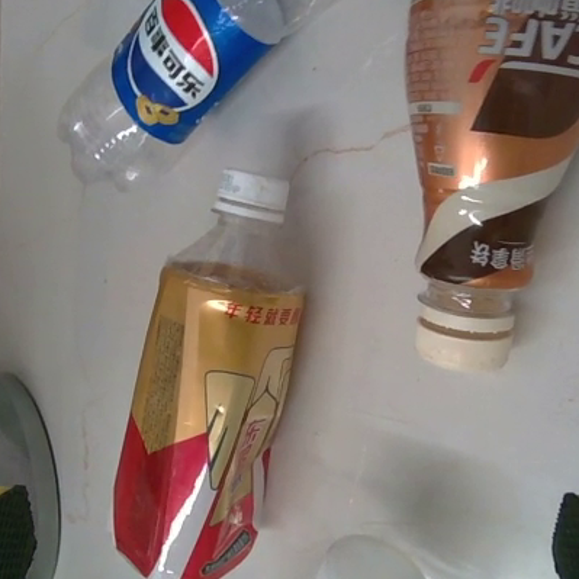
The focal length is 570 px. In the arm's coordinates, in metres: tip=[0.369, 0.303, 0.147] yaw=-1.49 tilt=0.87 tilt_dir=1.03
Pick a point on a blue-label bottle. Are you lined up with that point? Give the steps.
Blue-label bottle: pixel (173, 58)
Where the gripper would land if lowered straight down: (566, 412)
Error right in the image ≈ -0.150 m
Error up in the image ≈ 0.145 m
Image right, in the arm's axes = (cos(yaw), sin(yaw)) = (cos(-1.49), sin(-1.49)) = (0.081, -0.997)
Image up, in the arm's axes = (-sin(yaw), cos(yaw)) = (0.997, 0.081)
Move = error right * image right + error up * image up = -0.150 * (0.081, -0.997) + 0.145 * (0.997, 0.081) = (0.132, 0.161) m
New position = tip + move = (0.369, 0.303) + (0.132, 0.161) = (0.501, 0.464) m
Distance to move = sqrt(0.132^2 + 0.161^2) = 0.208 m
Lined up (within 0.02 m)? 0.208 >= 0.02, so no
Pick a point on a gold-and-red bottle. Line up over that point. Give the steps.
Gold-and-red bottle: pixel (208, 428)
Where the gripper would land if lowered straight down: (566, 412)
Error right in the image ≈ -0.120 m
Error up in the image ≈ -0.015 m
Image right, in the arm's axes = (cos(yaw), sin(yaw)) = (cos(-1.49), sin(-1.49)) = (0.081, -0.997)
Image up, in the arm's axes = (-sin(yaw), cos(yaw)) = (0.997, 0.081)
Move = error right * image right + error up * image up = -0.120 * (0.081, -0.997) + (-0.015) * (0.997, 0.081) = (-0.025, 0.118) m
New position = tip + move = (0.369, 0.303) + (-0.025, 0.118) = (0.344, 0.421) m
Distance to move = sqrt((-0.025)^2 + 0.118^2) = 0.121 m
Lined up to begin with (within 0.02 m)? 0.121 >= 0.02, so no
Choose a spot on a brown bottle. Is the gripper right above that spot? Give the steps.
Brown bottle: pixel (507, 108)
Where the gripper would land if lowered straight down: (566, 412)
Error right in the image ≈ 0.000 m
Error up in the image ≈ 0.088 m
Image right, in the arm's axes = (cos(yaw), sin(yaw)) = (cos(-1.49), sin(-1.49)) = (0.081, -0.997)
Image up, in the arm's axes = (-sin(yaw), cos(yaw)) = (0.997, 0.081)
Move = error right * image right + error up * image up = 0.000 * (0.081, -0.997) + 0.088 * (0.997, 0.081) = (0.088, 0.007) m
New position = tip + move = (0.369, 0.303) + (0.088, 0.007) = (0.457, 0.310) m
Distance to move = sqrt(0.088^2 + 0.007^2) = 0.088 m
Lined up (within 0.02 m)? 0.088 >= 0.02, so no
